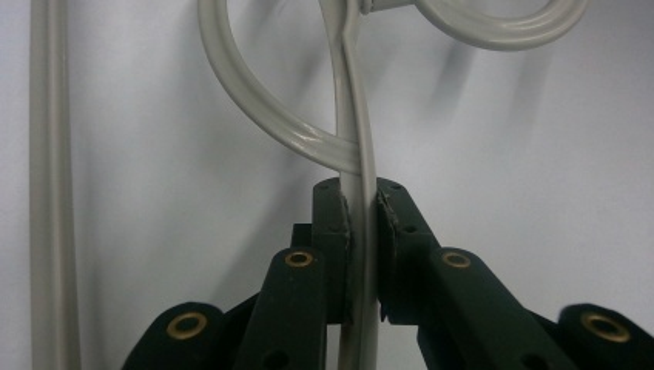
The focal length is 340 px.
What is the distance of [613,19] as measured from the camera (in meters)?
0.180

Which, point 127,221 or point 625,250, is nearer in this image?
point 127,221

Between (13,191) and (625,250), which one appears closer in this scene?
(13,191)

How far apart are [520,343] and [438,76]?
13.0 centimetres

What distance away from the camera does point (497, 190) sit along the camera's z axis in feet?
0.453

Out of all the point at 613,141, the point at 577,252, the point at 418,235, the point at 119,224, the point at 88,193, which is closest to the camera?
the point at 418,235

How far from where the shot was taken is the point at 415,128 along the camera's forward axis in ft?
0.469

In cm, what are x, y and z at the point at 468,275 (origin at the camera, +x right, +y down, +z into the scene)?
(2.7, 1.7, 6.5)

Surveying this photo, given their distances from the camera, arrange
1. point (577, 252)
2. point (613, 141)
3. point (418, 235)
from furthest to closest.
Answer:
point (613, 141) → point (577, 252) → point (418, 235)

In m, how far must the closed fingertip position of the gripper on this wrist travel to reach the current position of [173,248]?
0.064

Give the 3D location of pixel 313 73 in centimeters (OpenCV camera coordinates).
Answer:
(-0.6, -4.7, 14.1)

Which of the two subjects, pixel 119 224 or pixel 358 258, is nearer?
pixel 358 258

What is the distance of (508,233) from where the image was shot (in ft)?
0.436

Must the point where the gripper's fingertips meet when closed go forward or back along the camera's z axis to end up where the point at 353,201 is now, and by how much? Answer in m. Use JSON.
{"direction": "back", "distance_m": 0.022}

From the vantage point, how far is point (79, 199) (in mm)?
92

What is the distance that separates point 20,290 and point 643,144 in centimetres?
24.1

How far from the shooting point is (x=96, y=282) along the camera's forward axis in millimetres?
96

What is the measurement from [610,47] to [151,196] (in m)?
0.228

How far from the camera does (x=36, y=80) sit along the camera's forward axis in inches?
3.81

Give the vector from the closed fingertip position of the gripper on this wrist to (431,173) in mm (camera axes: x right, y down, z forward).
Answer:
(33, -12, 23)

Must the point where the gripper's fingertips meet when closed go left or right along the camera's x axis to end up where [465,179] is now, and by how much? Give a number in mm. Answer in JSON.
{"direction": "right", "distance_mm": 47}

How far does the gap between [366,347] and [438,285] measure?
31 millimetres

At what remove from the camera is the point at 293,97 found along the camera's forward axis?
129 mm

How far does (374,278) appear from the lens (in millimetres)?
84

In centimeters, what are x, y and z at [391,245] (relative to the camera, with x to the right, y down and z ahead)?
(1.4, 1.4, 7.5)

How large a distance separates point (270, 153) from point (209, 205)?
2.7 cm

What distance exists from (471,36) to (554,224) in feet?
0.300
